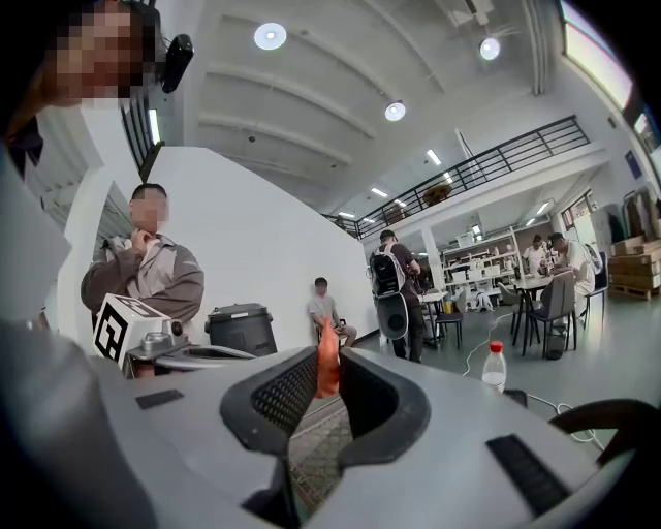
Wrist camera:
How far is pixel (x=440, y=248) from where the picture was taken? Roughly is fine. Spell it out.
Five hundred seventy-four centimetres.
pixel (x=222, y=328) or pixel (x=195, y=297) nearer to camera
Pixel (x=195, y=297).
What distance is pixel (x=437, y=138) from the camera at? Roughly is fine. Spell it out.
Three hundred twenty-six centimetres.
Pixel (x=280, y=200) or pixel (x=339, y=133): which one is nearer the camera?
Pixel (x=280, y=200).
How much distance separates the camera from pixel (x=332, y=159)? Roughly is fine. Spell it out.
Four hundred eighty-seven centimetres.
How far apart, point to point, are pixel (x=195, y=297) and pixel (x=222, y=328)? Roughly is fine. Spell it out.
Seventy-eight centimetres.
